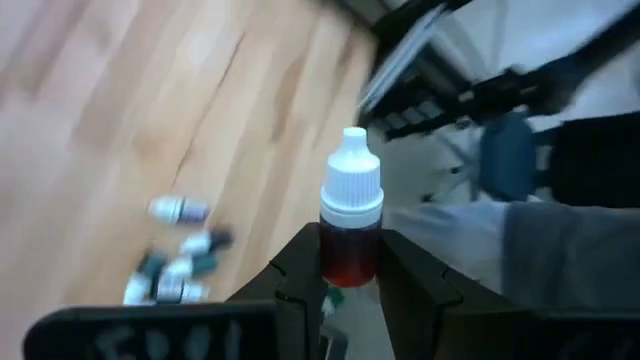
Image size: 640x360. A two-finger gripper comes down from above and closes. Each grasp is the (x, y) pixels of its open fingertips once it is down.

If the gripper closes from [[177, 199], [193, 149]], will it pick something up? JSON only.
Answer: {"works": false, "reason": "finger_hits_object"}

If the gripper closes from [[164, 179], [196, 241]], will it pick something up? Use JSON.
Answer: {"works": false, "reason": "blocked"}

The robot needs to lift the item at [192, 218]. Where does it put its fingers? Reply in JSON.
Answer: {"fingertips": [[174, 233], [185, 188]]}

